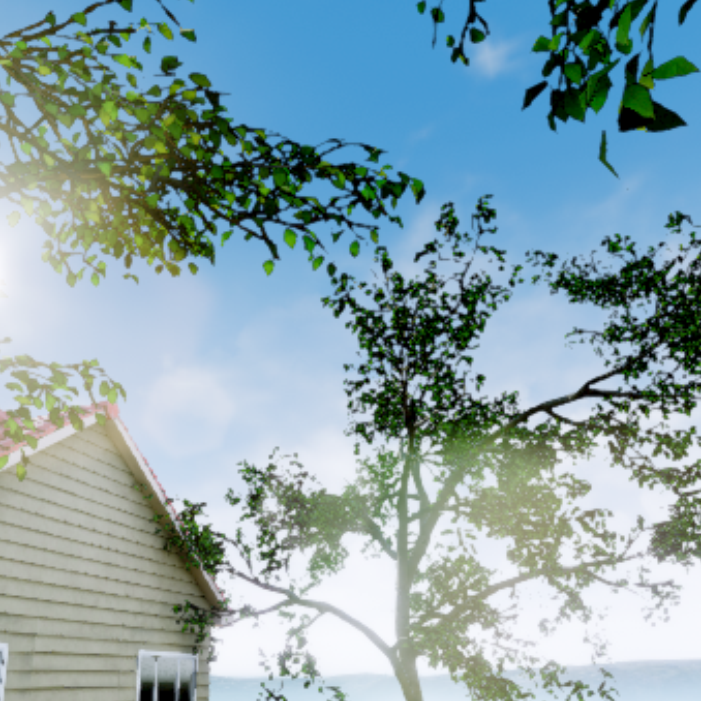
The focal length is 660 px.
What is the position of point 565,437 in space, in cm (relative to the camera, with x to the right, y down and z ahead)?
(533, 242, 1788)

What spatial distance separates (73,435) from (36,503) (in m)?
1.50

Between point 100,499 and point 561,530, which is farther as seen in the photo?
point 561,530

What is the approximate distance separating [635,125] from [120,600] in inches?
424

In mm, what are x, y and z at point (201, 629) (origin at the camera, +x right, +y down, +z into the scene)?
(-2891, 5460, 11894)

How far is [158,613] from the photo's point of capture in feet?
37.3

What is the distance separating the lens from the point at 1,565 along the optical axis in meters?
8.25

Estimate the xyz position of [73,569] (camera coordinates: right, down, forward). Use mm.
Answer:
(-4399, 3497, 9549)

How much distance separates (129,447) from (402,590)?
828 centimetres

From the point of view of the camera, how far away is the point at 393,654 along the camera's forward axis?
1509 centimetres

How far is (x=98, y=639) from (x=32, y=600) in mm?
1624

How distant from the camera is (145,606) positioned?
36.3ft

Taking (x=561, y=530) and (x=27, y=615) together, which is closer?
(x=27, y=615)

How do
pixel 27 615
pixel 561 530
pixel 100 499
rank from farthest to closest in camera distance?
pixel 561 530
pixel 100 499
pixel 27 615

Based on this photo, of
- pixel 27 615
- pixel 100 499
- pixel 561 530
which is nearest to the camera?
pixel 27 615

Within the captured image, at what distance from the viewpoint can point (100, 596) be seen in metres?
10.0

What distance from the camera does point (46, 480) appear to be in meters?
9.50

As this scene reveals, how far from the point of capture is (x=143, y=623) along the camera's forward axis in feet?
35.7

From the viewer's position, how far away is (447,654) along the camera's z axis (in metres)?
13.7

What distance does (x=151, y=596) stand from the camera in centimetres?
1129

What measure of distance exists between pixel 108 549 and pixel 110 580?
1.74 ft

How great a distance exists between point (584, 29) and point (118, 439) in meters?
9.83
